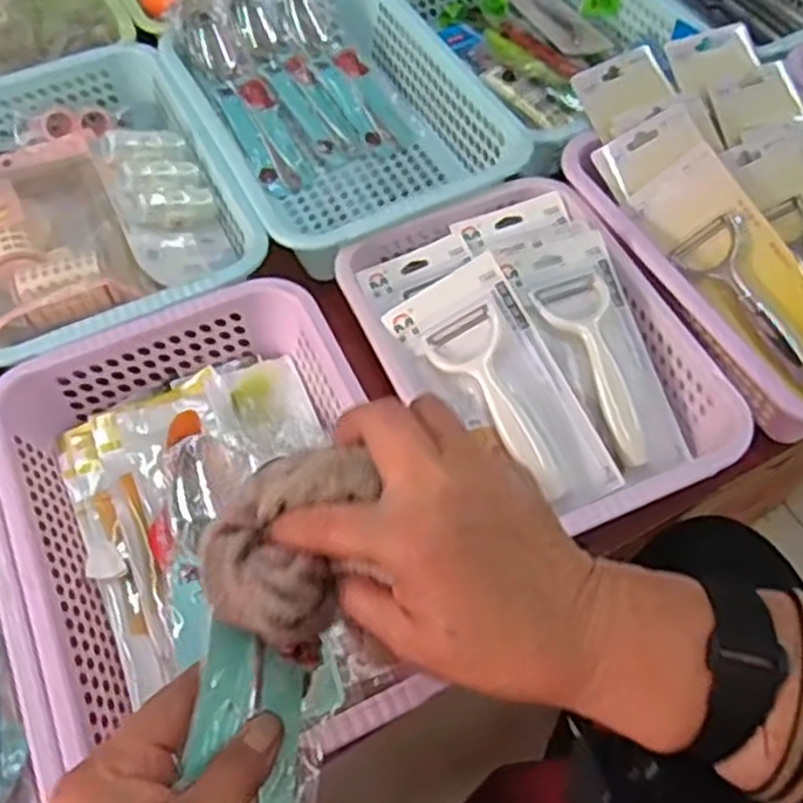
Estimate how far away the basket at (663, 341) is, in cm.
63.8
